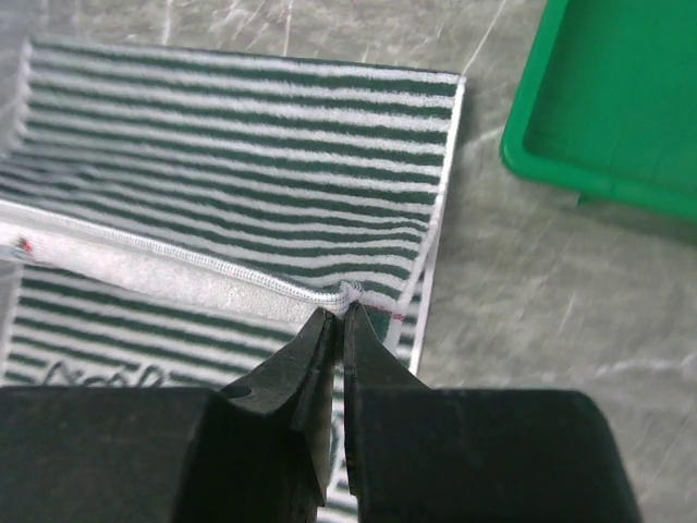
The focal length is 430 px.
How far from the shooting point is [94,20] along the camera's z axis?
371mm

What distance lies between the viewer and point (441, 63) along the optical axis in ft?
1.036

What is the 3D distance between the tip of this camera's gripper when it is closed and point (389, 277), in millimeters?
142

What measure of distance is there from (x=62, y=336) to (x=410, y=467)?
415mm

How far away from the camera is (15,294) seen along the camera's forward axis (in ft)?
1.211

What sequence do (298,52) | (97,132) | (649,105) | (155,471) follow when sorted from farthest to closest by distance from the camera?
(97,132), (298,52), (649,105), (155,471)

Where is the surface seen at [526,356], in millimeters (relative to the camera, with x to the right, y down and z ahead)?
(117, 68, 296)

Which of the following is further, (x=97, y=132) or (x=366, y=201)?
(x=97, y=132)

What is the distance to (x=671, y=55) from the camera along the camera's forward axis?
11.25 inches

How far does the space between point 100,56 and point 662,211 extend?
440 mm

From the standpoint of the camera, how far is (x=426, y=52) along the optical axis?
318 mm

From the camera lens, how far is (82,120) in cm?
36.8

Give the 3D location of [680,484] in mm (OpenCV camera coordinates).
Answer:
(210, 146, 275)

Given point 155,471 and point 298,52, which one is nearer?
point 155,471

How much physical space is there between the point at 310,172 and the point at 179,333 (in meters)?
0.164

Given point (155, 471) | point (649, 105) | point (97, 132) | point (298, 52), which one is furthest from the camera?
point (97, 132)

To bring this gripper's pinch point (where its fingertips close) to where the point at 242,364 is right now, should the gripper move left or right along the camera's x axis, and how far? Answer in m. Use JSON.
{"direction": "left", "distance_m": 0.083}

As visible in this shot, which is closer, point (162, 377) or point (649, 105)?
point (649, 105)

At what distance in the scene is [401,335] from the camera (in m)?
0.310

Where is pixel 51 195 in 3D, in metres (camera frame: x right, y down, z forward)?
(-0.246, -0.051, 0.341)

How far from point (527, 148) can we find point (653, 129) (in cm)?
8.2

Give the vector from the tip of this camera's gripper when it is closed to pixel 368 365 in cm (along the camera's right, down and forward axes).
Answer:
(0.8, 0.4, -6.0)

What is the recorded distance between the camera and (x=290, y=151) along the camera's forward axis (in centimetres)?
33.0

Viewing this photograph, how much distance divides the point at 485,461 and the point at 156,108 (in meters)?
0.396

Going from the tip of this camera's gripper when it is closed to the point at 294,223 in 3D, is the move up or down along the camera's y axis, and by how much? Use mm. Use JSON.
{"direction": "up", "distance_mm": 45}

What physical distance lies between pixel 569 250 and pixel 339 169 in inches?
6.83

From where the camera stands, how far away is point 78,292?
355 millimetres
